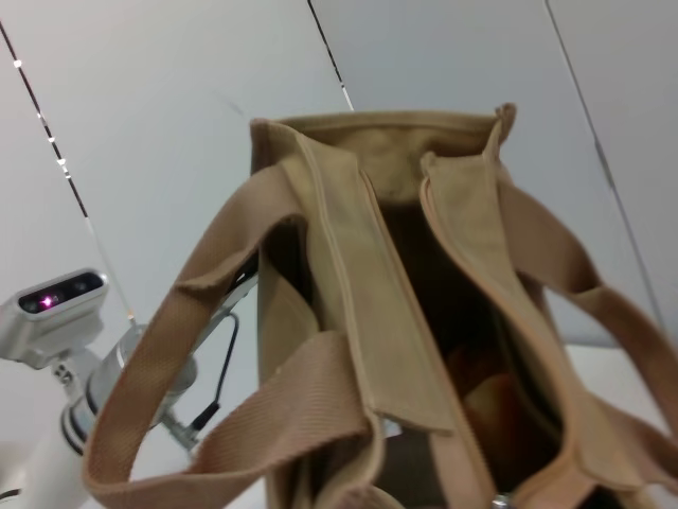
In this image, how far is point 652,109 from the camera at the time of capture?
61.5 cm

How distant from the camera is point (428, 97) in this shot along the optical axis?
0.832m

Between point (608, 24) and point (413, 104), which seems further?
point (413, 104)

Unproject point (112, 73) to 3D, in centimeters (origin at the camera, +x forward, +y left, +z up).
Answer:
(81.6, 29.4, 23.0)

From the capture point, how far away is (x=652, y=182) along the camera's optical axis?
2.111 ft

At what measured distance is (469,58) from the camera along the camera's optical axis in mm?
761

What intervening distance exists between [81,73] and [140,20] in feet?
0.345

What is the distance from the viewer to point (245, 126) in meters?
0.889

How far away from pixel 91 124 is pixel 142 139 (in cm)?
6.2

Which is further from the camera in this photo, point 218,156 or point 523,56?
point 218,156

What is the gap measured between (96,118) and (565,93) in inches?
21.88

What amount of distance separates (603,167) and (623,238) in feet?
0.261

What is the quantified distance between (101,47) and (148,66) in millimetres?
60

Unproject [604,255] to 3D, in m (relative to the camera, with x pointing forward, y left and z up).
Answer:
(0.717, -0.286, 0.001)

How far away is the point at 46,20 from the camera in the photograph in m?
0.785

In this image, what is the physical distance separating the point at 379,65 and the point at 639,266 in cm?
42.5

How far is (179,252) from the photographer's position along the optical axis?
844 millimetres

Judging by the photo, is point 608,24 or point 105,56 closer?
point 608,24

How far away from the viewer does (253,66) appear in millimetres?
897

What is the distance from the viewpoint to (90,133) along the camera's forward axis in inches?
31.58

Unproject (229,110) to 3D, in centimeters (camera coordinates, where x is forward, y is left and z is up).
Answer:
(88.0, 16.0, 19.9)
